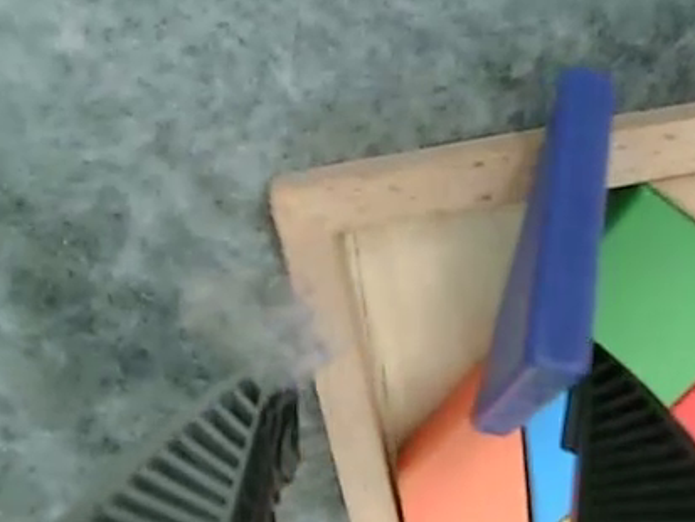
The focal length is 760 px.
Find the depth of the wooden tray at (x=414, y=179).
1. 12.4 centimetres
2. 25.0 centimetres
1. 12.4 centimetres
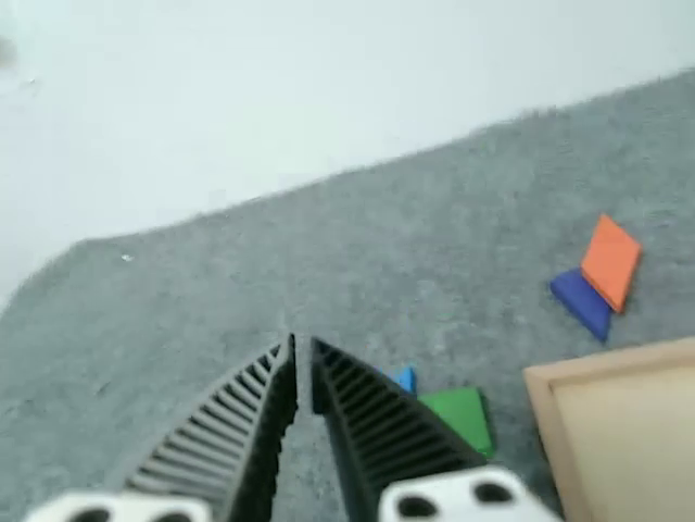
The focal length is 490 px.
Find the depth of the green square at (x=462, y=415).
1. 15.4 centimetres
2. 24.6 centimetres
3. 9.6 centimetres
2. 24.6 centimetres
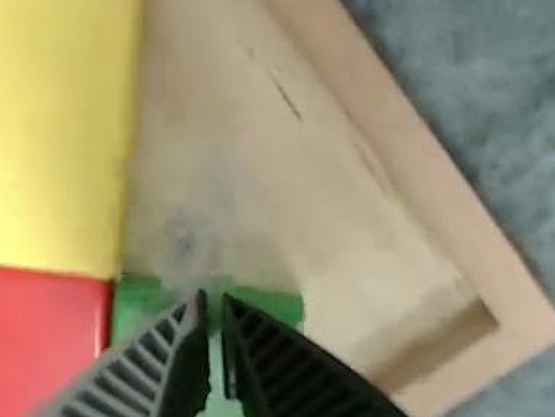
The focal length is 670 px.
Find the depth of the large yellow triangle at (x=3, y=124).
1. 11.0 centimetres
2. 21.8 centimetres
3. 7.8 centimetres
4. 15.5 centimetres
1. 11.0 centimetres
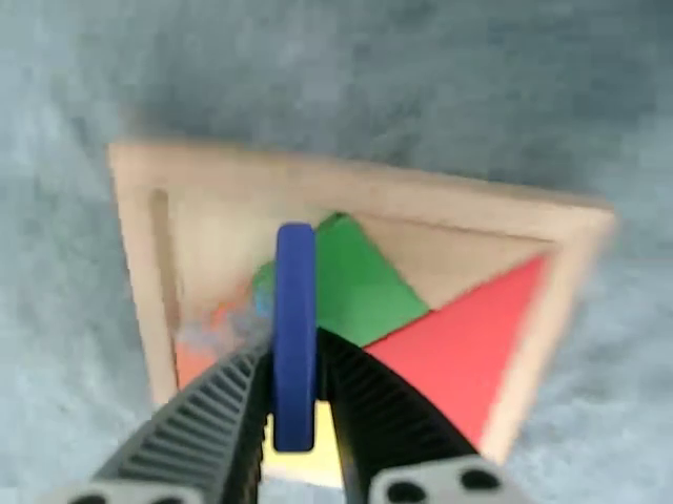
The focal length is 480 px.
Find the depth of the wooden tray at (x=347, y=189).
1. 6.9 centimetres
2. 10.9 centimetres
2. 10.9 centimetres
